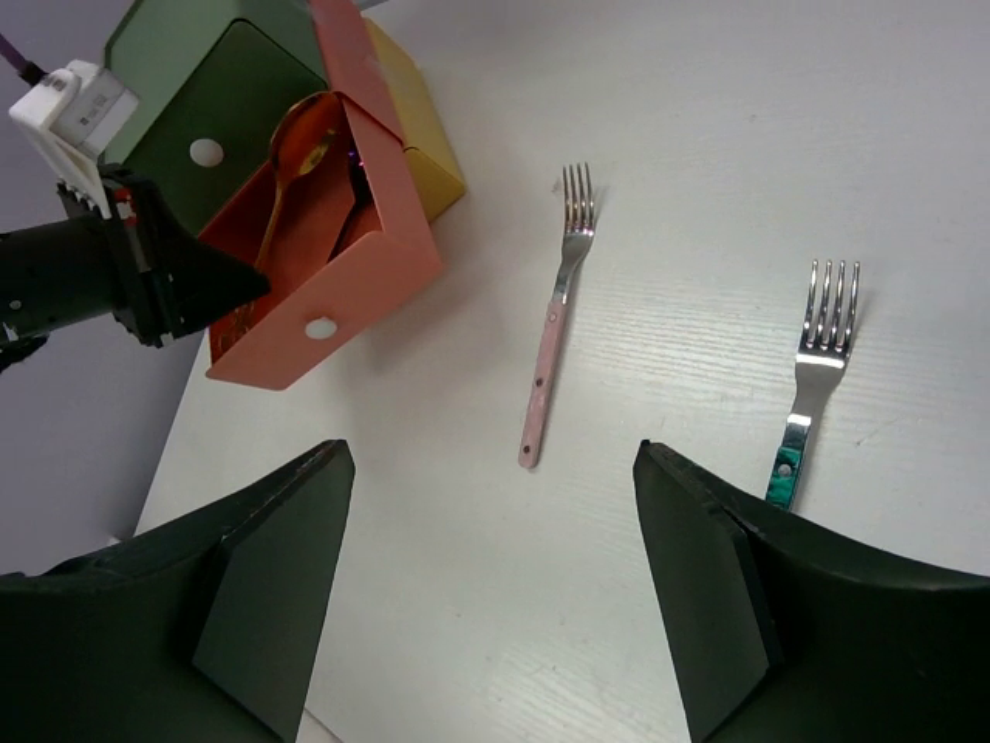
Which direction word would mislead someone about where the small knob at (204, 150) is relative to the teal-handled fork at (826, 339), right or left?
right
If the teal-handled fork at (826, 339) tows the small knob at (204, 150) behind it, which way is the pair heading in the image, left or right?
right
